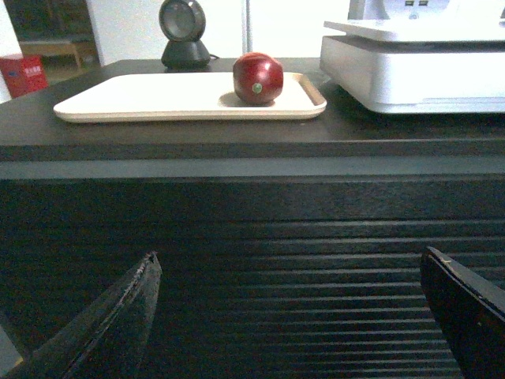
Q1. So is the beige tray at column 209, row 100 closer to the fingertips, or the white scale at column 400, row 66?
A1. the white scale

